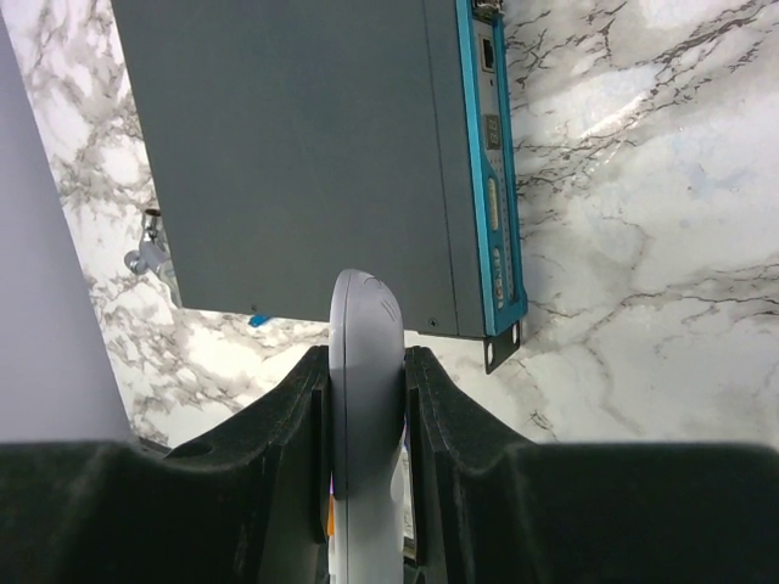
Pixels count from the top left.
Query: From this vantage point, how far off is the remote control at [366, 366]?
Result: Around 4.9 inches.
